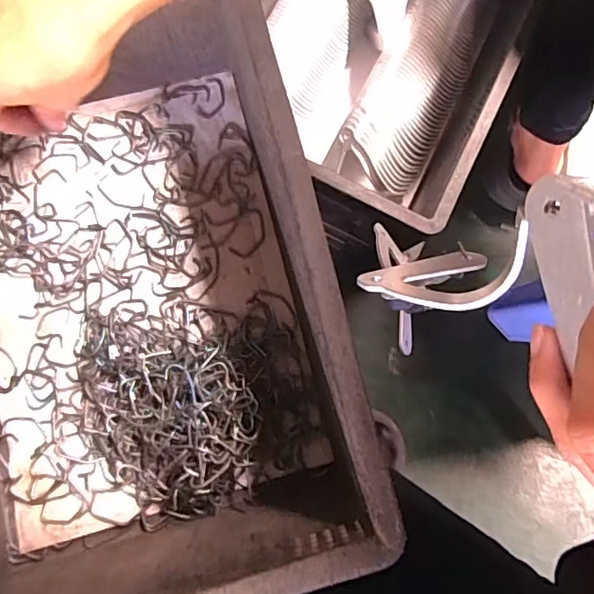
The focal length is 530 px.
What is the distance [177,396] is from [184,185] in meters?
0.15

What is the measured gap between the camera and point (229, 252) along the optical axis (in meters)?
0.38

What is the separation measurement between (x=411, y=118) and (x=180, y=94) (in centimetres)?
24.5

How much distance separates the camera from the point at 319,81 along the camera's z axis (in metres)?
0.56

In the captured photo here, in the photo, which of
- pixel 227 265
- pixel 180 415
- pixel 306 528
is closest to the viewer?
pixel 306 528

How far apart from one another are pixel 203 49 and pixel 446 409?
47.6 centimetres

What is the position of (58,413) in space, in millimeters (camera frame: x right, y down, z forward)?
(-159, 76, 360)

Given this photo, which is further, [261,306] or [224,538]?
[261,306]

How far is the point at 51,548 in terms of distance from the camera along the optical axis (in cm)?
35.5

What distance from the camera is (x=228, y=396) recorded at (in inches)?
13.69

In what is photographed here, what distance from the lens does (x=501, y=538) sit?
61.1 cm

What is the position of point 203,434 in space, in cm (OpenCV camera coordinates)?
(-5.8, 8.4, 33.9)

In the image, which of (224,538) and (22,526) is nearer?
(224,538)

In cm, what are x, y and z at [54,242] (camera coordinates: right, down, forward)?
(-17.5, -4.1, 37.6)

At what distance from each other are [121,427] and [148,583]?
10.7 cm

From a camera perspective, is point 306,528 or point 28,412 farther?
point 28,412

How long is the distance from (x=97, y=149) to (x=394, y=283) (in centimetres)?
24.9

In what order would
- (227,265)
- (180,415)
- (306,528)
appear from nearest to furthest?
(306,528)
(180,415)
(227,265)

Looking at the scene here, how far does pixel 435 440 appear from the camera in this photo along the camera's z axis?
2.067ft

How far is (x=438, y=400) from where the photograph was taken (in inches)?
24.93

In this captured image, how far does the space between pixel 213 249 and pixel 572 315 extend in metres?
0.26

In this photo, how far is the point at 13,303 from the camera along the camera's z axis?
0.37 metres

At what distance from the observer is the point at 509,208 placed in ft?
2.05
